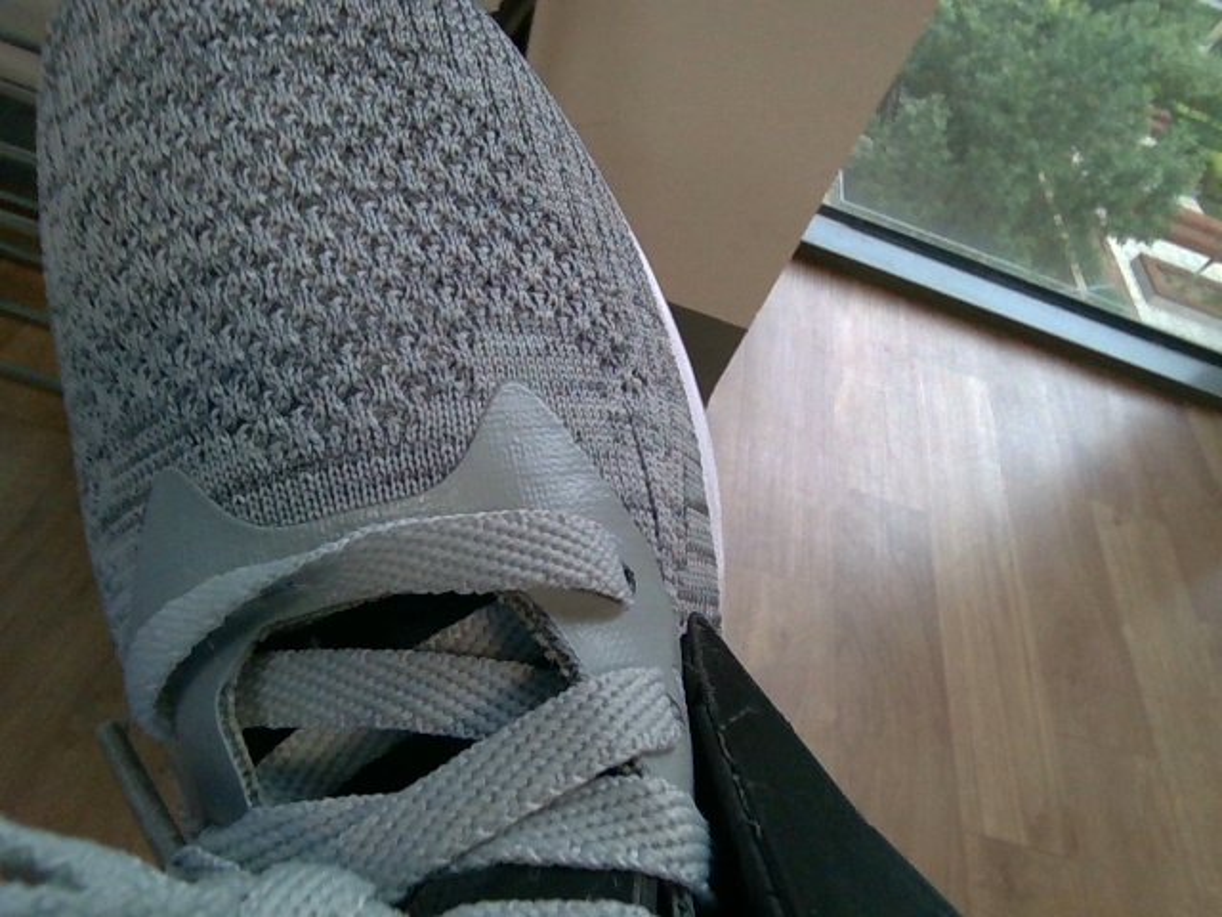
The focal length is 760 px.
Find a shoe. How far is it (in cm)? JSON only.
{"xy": [396, 478], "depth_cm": 7.5}
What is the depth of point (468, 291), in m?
0.087
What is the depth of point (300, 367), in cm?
7.8
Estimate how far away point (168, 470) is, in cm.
8.0
